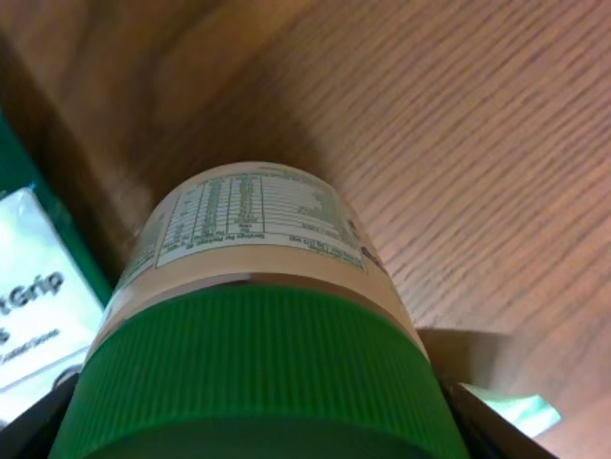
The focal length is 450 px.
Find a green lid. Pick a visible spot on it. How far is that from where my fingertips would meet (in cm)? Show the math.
Where the fingertips would meet: at (248, 413), depth ≈ 9.5 cm
Green lid: at (258, 376), depth ≈ 5.6 cm
Forward = object depth - fingertip depth = 5.6 - 9.5 = -3.9 cm
Right of the fingertips ≈ 0.1 cm
Down from the fingertips ≈ -1.9 cm
Straight-line distance = √(forward² + right² + down²) = √((-3.9)² + 0.1² + (-1.9)²) = 4.3 cm
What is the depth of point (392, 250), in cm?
15.2
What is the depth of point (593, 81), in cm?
13.8
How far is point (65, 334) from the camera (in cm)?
13.5
